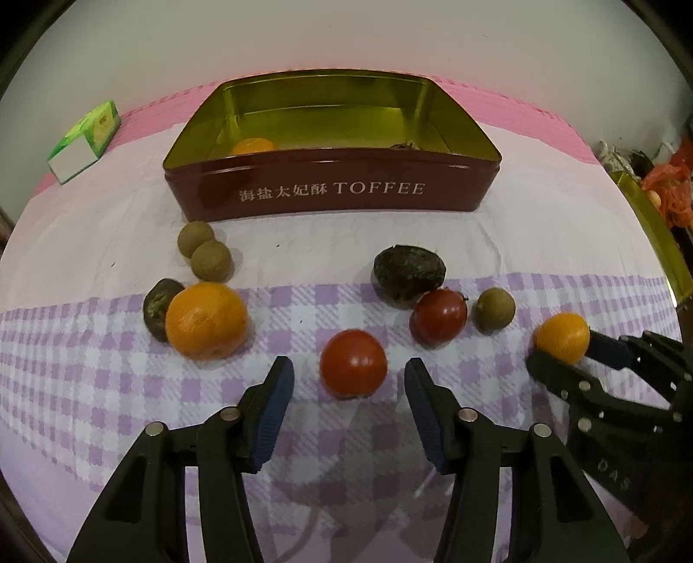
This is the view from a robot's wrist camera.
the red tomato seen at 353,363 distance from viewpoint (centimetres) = 11
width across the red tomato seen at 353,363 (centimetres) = 3
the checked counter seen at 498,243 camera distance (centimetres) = 18
